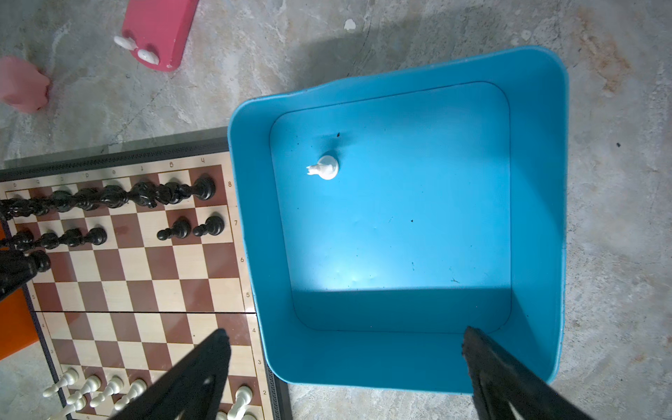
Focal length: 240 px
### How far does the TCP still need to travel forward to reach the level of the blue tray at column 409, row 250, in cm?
approximately 9.7 centimetres

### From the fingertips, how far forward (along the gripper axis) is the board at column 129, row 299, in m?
approximately 0.113 metres

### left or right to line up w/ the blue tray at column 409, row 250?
right

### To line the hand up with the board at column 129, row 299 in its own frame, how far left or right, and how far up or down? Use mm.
left 214 millimetres; down 96 millimetres

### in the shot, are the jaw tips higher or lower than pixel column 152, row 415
higher

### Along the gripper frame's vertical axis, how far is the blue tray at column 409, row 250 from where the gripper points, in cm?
down 3.0 centimetres

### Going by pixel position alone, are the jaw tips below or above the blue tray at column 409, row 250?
below

